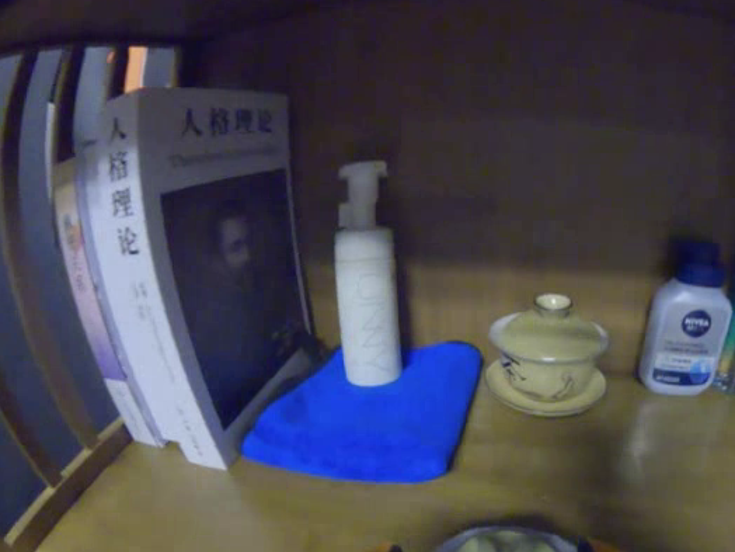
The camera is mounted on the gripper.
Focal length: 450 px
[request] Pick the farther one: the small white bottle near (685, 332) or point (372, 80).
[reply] That's point (372, 80).
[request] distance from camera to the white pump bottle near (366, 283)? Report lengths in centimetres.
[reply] The white pump bottle near (366, 283) sits about 32.4 cm away.
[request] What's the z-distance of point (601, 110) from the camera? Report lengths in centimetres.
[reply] That's 27.5 cm.
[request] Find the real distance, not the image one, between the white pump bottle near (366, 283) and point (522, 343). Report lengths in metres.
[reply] Estimated: 0.119 m.
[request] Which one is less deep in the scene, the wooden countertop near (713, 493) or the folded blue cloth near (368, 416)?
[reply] It's the wooden countertop.
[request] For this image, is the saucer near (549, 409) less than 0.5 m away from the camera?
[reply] yep
